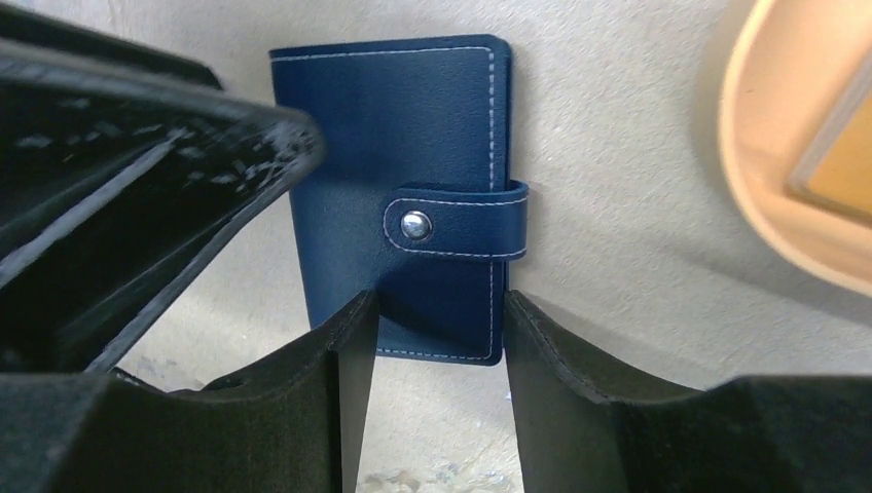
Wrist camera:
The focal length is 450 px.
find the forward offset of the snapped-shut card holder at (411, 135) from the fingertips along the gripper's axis 2.7 centimetres
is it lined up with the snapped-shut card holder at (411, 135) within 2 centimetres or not nope
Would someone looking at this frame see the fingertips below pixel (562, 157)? yep
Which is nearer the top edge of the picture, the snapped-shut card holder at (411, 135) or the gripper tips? the snapped-shut card holder at (411, 135)
